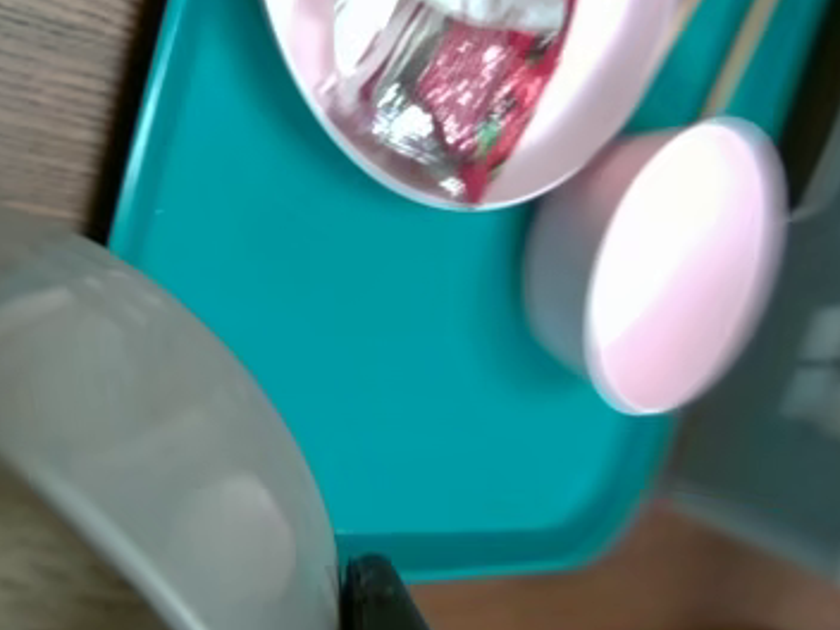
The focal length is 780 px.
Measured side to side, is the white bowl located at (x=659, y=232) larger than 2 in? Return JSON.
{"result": true}

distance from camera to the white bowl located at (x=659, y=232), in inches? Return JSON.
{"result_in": 13.6}

